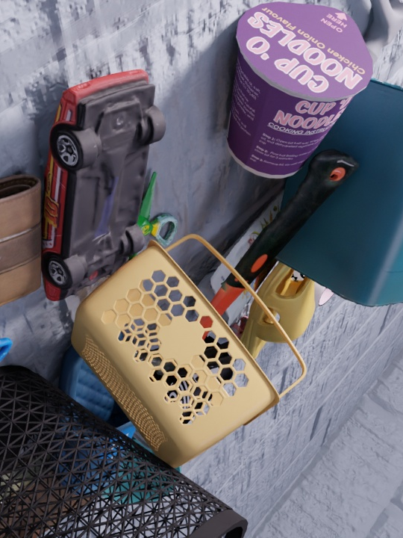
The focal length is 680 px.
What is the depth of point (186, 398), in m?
0.83
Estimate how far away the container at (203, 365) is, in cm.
63.8
